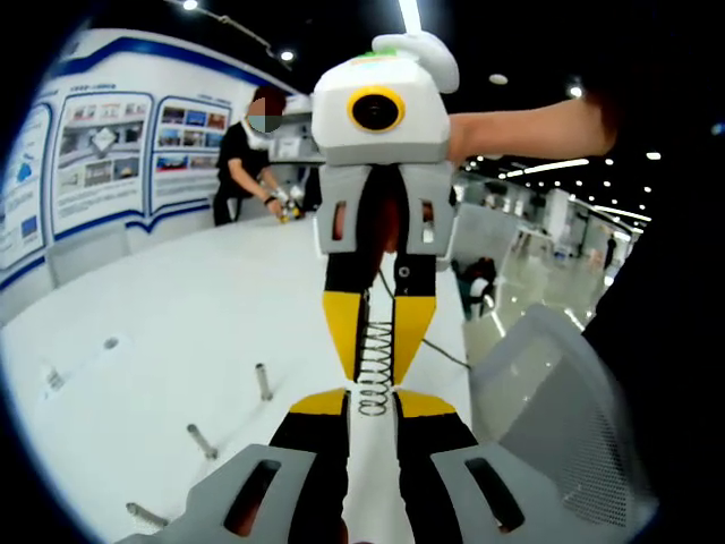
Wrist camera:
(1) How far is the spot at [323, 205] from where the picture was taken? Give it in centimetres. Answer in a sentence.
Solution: Along the camera's viewing axis, the spot at [323, 205] is 13.9 cm out.
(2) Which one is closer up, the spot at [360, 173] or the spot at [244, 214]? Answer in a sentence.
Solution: In the depth comparison of the spot at [360, 173] and the spot at [244, 214], the closer one is the spot at [360, 173].
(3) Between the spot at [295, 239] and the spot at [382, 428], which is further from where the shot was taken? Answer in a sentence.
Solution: Of the spot at [382, 428] and the spot at [295, 239], the more distant from the viewpoint is the spot at [295, 239].
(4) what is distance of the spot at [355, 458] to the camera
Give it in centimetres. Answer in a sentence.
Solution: The estimated depth of the spot at [355, 458] from the camera is 20.6 cm.
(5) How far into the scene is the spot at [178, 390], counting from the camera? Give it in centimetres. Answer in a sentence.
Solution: The distance from the camera to the spot at [178, 390] is 22.8 cm.
